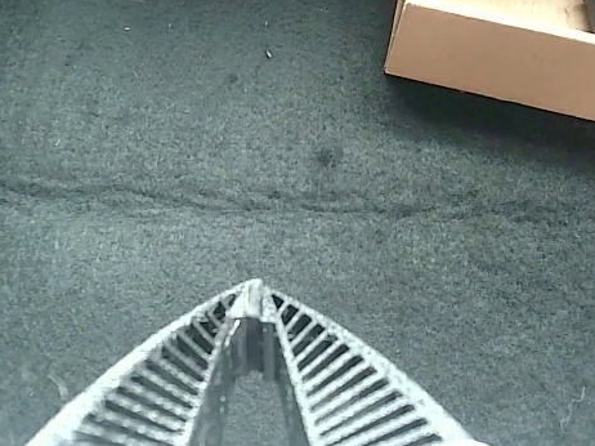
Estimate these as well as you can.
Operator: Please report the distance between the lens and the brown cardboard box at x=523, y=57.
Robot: From where the picture was taken, the brown cardboard box at x=523, y=57 is about 229 mm away.
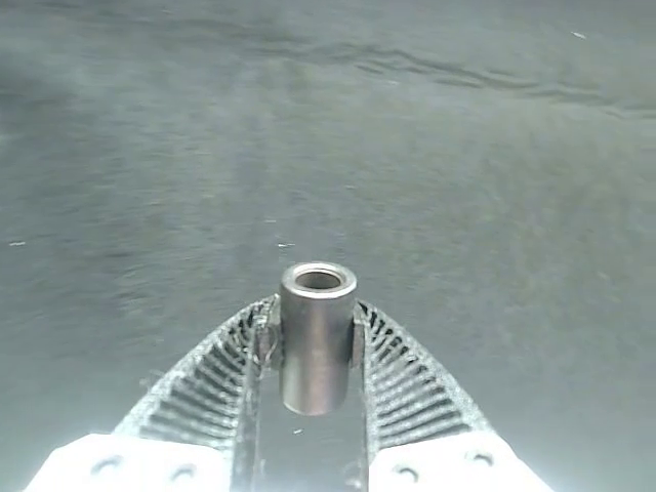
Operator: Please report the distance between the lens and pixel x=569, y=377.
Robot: From where the picture was taken, pixel x=569, y=377 is about 308 mm away.
